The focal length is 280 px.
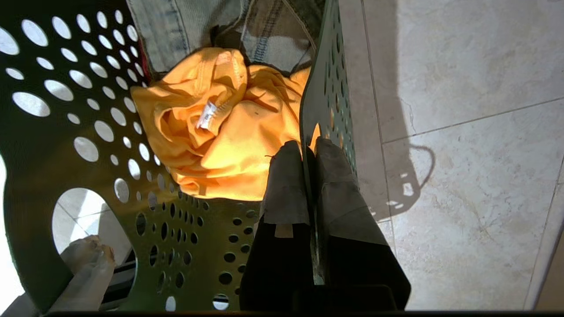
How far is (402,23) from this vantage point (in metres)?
0.45

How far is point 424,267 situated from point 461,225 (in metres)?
0.16

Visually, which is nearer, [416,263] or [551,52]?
[551,52]

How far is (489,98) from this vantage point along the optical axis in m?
0.51

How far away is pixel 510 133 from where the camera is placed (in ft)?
1.77

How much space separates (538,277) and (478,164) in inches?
17.26

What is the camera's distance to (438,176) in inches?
23.37

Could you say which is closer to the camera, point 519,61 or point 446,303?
point 519,61

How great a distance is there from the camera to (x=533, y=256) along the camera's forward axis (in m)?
0.70

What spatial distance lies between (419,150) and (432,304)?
528 millimetres

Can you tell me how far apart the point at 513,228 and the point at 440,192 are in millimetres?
228

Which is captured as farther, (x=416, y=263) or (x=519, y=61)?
(x=416, y=263)

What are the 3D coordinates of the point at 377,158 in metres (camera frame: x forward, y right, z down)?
(0.576, 0.195, -0.002)

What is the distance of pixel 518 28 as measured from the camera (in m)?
0.45

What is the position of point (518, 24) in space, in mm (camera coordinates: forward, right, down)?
(442, 374, -212)

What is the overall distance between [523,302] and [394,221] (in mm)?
510

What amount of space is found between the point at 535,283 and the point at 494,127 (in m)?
0.53

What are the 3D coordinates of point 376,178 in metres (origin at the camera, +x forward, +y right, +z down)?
(0.601, 0.200, 0.040)

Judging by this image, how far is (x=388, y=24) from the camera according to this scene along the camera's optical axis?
45.0cm

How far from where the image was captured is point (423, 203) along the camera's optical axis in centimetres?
63.1

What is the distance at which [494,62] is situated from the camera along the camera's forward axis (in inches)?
18.57
